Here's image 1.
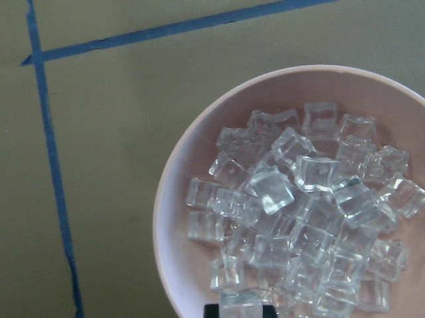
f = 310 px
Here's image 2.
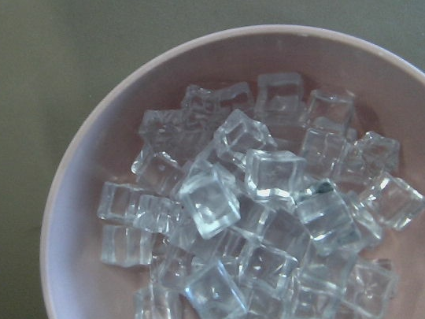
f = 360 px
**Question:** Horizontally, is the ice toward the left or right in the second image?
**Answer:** left

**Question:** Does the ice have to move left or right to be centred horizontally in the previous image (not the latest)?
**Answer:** left

